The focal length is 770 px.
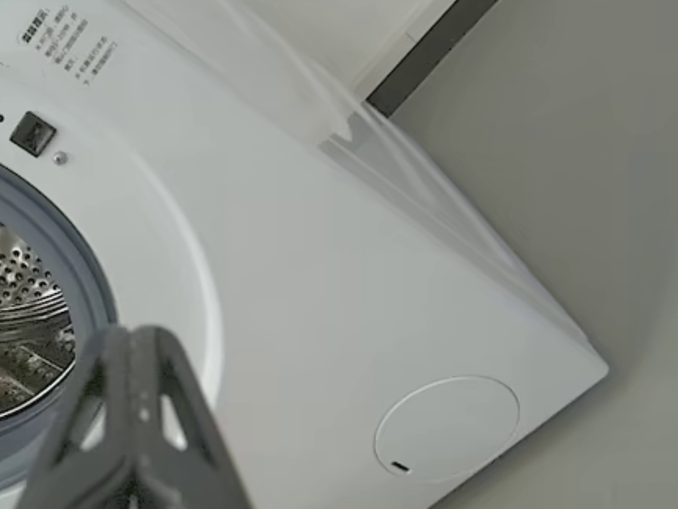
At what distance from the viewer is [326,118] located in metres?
0.611

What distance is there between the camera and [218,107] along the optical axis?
0.447 metres

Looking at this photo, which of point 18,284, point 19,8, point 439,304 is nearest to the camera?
point 19,8

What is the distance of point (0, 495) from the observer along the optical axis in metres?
0.585

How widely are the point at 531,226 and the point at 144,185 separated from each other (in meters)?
0.469

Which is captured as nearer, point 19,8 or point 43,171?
point 19,8

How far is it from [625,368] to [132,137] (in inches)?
17.38

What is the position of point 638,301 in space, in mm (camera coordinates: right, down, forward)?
(234, 40, 707)

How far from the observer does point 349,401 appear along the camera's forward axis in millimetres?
595

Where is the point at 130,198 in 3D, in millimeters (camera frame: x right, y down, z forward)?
(-131, -38, 482)

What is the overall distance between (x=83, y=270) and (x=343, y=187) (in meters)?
0.177

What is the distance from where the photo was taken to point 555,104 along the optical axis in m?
0.914

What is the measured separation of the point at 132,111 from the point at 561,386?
0.392 m

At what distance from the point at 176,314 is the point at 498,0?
73.2 cm

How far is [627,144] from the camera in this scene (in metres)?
0.809

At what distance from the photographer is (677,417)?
2.061 feet

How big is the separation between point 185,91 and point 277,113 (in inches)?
2.33

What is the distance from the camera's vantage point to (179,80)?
433 mm

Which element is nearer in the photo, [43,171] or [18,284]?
[43,171]

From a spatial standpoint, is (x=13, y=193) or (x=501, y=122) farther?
(x=501, y=122)

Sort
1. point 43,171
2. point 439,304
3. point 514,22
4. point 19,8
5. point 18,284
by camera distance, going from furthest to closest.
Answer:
point 514,22
point 18,284
point 439,304
point 43,171
point 19,8

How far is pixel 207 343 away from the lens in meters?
0.547

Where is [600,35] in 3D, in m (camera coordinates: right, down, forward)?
(0.261, -0.227, 0.918)
